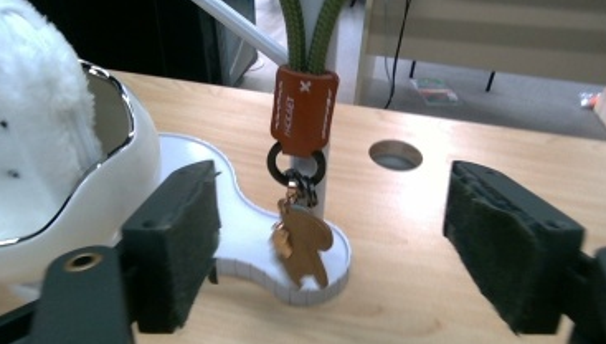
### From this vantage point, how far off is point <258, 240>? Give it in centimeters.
~23.4 cm

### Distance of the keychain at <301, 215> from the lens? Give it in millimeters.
~175 mm

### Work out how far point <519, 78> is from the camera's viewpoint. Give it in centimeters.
~209.4 cm

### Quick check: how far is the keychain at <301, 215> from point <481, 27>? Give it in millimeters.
~1383 mm

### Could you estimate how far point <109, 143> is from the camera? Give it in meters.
~0.195 m

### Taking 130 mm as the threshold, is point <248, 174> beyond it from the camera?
yes

